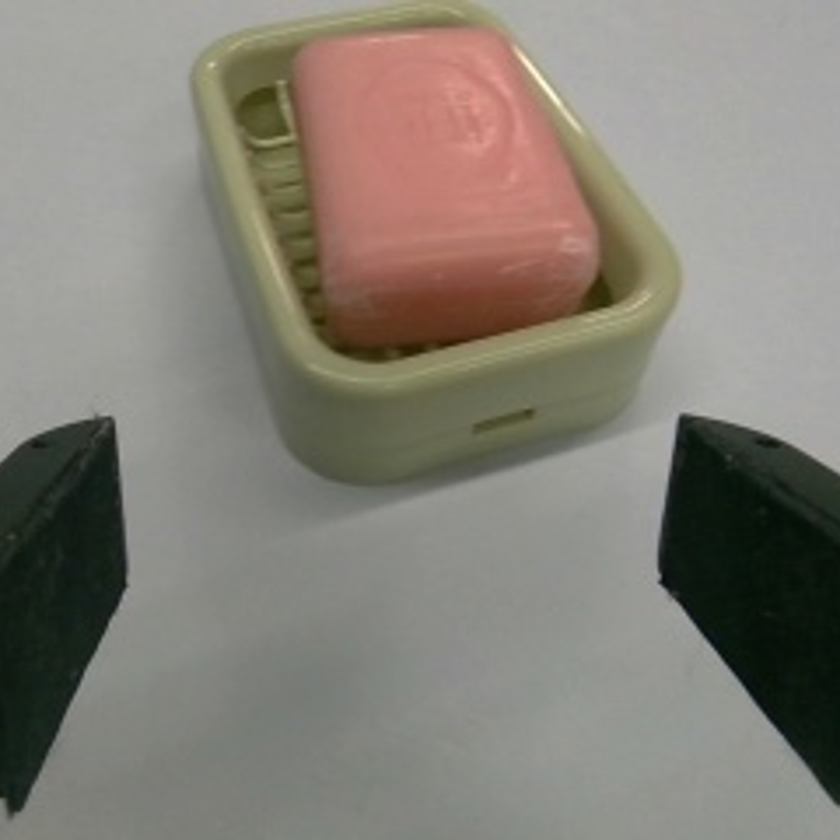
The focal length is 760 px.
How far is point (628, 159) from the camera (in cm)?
21.7
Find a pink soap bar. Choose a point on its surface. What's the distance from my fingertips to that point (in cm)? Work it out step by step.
Where the fingertips would meet: at (380, 470), depth ≈ 11.4 cm
Pink soap bar: at (456, 236), depth ≈ 14.2 cm
Forward = object depth − fingertip depth = 14.2 − 11.4 = 2.8 cm
Right of the fingertips ≈ 1.7 cm
Down from the fingertips ≈ -4.2 cm
Distance = √(forward² + right² + down²) = √(2.8² + 1.7² + (-4.2)²) = 5.3 cm
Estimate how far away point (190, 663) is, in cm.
14.5
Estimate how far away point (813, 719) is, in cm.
7.4
